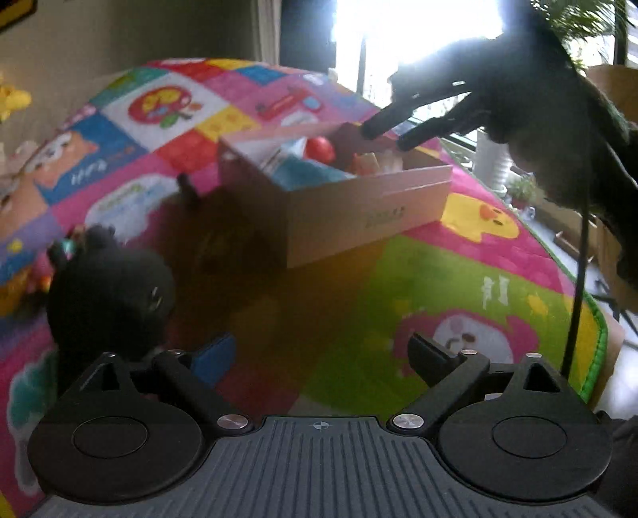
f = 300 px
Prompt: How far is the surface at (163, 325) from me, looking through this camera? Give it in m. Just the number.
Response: 0.147

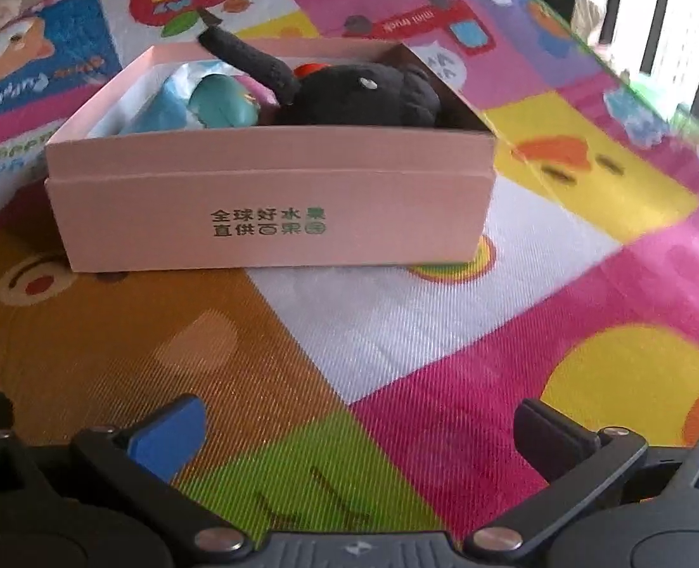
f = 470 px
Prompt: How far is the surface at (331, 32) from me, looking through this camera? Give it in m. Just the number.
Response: 0.426

